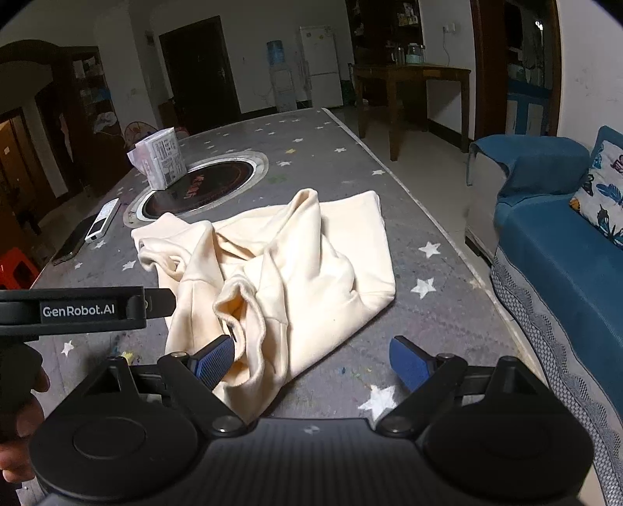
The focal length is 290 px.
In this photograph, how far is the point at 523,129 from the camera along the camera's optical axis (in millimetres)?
2063

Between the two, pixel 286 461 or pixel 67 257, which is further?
pixel 67 257

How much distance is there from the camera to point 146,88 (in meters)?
2.92

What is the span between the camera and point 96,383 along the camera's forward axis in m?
0.06

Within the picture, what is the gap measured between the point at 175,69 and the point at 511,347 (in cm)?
517.8

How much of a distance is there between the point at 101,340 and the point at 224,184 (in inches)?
13.79

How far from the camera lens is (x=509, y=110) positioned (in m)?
1.90

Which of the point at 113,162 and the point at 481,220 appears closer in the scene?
the point at 481,220

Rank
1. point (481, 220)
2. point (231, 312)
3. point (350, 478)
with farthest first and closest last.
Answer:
point (481, 220)
point (231, 312)
point (350, 478)

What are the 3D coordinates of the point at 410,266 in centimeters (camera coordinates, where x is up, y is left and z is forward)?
(0.3, -9.4, 26.5)

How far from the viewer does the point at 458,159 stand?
6.821 feet

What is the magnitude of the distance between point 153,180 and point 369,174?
1.487 ft

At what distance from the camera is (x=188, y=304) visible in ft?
0.67

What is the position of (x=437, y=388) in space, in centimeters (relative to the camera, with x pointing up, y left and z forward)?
(-3.3, -3.6, 7.1)

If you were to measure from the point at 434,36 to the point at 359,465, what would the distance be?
9.919 feet

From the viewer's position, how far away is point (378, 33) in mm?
2932

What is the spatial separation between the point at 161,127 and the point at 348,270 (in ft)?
14.19

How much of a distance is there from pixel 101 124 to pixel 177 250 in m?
4.12

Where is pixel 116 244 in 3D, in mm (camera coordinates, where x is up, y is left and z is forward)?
(42, 321, 399)

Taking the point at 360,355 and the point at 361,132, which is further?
the point at 361,132

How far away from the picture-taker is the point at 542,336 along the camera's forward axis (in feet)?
2.40

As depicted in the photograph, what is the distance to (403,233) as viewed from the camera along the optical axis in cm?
30.6

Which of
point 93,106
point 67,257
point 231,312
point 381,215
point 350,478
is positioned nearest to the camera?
point 350,478
